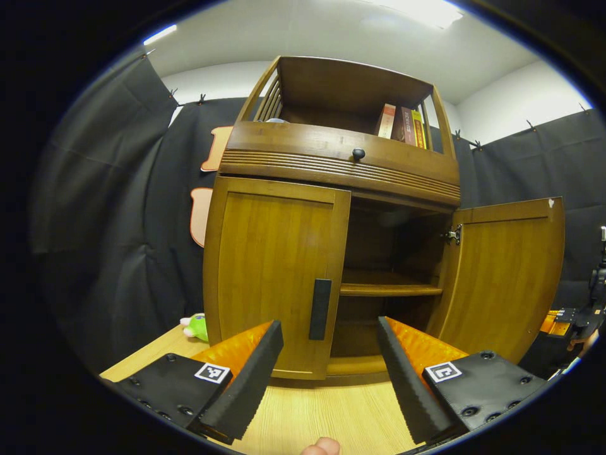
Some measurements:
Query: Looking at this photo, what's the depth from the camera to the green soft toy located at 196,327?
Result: 57.1 cm.
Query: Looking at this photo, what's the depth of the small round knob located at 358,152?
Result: 38.0 cm.
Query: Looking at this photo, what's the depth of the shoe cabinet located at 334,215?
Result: 39.3 cm.
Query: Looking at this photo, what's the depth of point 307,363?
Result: 38.5 cm.
